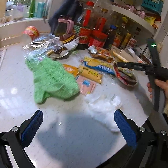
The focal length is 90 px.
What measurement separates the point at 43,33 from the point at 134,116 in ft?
1.842

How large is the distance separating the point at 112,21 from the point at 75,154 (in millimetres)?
672

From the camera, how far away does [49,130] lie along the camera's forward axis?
0.154m

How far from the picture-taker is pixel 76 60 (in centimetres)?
34.4

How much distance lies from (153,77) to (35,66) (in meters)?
0.342

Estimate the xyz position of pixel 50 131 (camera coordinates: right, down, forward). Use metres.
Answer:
(-0.067, 0.097, 0.152)

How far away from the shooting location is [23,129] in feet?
0.200

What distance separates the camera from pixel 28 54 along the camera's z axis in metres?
0.278

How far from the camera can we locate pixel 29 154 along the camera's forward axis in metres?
0.104

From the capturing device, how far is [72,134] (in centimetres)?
16.2

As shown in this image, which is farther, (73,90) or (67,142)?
(73,90)

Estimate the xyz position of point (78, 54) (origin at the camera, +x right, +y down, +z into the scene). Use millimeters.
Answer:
(-24, -136, 386)

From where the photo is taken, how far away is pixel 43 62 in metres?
0.246

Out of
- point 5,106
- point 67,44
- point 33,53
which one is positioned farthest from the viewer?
point 67,44

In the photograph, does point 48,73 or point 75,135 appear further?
point 48,73

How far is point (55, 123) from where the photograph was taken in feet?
0.551

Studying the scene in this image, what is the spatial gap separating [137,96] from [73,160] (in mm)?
320

